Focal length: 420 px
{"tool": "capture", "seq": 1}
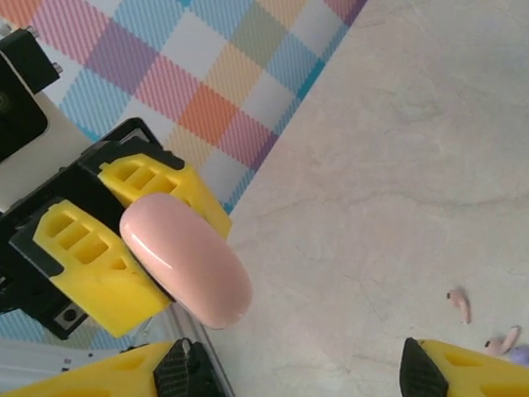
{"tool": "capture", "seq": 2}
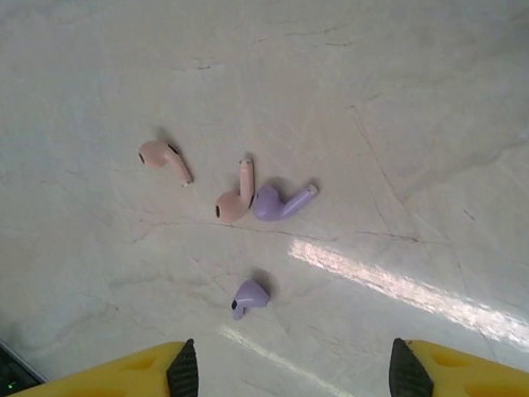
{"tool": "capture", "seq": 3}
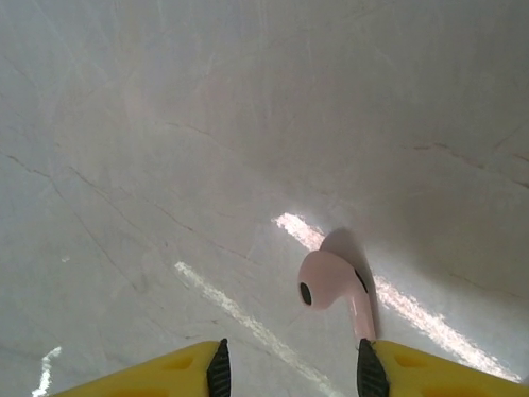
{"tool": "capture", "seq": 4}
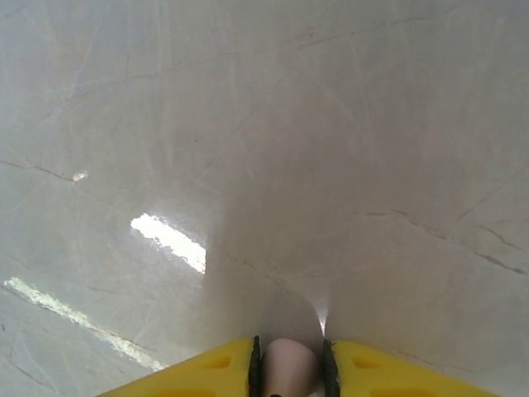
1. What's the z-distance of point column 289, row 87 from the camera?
74mm
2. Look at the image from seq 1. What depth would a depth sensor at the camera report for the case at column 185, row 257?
119mm
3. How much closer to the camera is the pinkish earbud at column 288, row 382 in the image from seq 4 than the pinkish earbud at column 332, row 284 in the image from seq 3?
24mm
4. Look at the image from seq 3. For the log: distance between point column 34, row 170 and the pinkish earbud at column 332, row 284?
139mm
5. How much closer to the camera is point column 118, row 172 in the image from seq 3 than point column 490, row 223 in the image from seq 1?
245mm
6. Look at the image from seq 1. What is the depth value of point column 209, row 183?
841mm
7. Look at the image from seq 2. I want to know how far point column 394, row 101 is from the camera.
154mm
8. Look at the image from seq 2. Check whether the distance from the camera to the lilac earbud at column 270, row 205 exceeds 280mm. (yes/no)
no
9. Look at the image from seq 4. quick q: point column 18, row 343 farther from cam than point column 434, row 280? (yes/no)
yes
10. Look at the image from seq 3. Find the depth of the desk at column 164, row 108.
132mm
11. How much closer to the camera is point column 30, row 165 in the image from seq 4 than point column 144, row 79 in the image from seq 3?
44mm
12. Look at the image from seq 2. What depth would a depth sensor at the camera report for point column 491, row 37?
130mm
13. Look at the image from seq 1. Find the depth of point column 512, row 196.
391mm
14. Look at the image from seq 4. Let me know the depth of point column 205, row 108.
78mm
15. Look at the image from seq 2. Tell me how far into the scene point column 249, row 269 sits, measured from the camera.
221mm
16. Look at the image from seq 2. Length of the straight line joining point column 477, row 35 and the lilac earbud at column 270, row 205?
105mm
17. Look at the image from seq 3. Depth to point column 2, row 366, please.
263mm
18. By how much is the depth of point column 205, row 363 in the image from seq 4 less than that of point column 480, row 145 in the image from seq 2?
62mm
